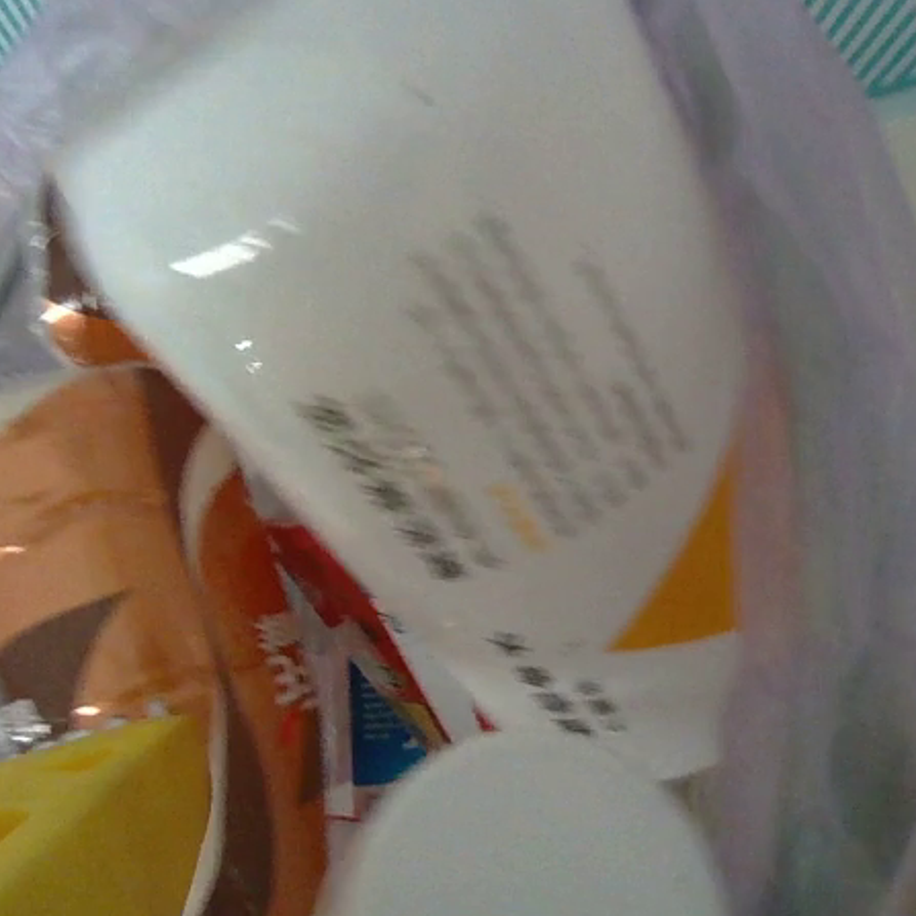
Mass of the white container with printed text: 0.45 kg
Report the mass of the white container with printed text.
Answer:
The white container with printed text has a mass of 0.45 kg.
How far vertically does the white-labelled bottle at (402,306) sit from the gripper's forward line, in the gripper's own frame, in cm? No need to be exact. Tell me briefly.
Answer:
Offset is 5 centimeters up.
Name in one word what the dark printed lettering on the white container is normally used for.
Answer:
Information
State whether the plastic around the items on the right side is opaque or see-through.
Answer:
The plastic on the right is see-through, with a pale purple tint.
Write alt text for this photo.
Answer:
A blurry close-up of a glossy white container with dark printed text, lying among colourful packages and translucent plastic.
In which lateral direction, left or right, does the white-labelled bottle at (402,306) sit relative to the gripper? Tell me briefly.
Answer:
It's left for the white-labelled bottle at (402,306).
